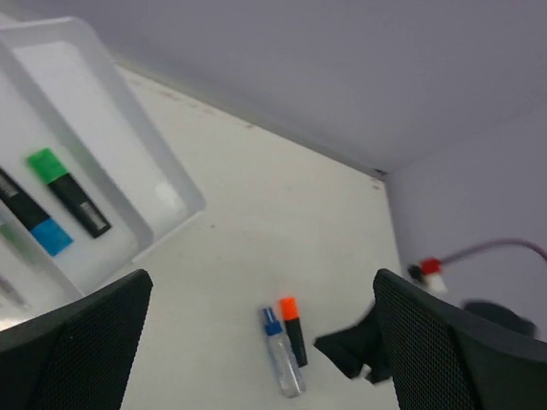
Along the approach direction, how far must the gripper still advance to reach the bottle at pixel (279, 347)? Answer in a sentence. That'd be 0.151 metres.
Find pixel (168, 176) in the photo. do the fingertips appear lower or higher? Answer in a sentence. In the photo, the fingertips appear lower than pixel (168, 176).
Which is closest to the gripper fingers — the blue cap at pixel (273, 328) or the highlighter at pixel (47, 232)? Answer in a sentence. The highlighter is the closer one.
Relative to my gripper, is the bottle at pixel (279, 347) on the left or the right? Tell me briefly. The bottle at pixel (279, 347)? right.
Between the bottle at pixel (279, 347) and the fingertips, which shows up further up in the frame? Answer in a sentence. The fingertips are further up in the frame.
